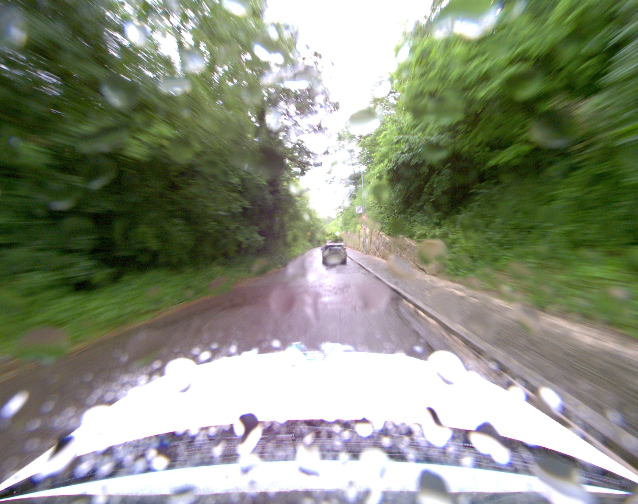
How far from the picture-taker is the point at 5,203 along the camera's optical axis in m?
4.43

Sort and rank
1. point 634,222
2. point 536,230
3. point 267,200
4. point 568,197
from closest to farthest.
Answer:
point 634,222
point 568,197
point 536,230
point 267,200

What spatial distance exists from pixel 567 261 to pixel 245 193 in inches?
434

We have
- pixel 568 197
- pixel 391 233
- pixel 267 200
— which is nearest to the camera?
pixel 568 197

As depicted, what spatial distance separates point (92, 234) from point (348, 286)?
722 centimetres

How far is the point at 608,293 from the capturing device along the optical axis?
15.7 ft

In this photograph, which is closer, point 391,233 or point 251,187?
point 251,187

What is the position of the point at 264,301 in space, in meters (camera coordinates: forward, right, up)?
(7.78, -1.44, -1.27)

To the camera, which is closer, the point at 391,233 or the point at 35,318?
the point at 35,318

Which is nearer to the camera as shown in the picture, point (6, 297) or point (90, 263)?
point (6, 297)

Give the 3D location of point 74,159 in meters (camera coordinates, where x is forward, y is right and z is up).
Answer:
(5.19, -4.48, 1.67)

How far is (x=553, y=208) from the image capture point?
22.9ft

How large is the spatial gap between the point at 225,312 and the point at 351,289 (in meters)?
4.14

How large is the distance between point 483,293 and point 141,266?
921 cm

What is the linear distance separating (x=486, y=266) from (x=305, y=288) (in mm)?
5439

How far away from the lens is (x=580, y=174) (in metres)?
6.01

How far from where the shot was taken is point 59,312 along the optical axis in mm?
4607

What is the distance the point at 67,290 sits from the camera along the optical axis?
497 cm

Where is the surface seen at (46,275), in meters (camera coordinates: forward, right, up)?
(4.64, -4.39, -0.37)

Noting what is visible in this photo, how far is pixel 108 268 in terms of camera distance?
596cm

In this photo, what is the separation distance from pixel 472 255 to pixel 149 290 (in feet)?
30.2

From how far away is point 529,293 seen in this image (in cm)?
550

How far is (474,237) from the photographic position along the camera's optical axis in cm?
936
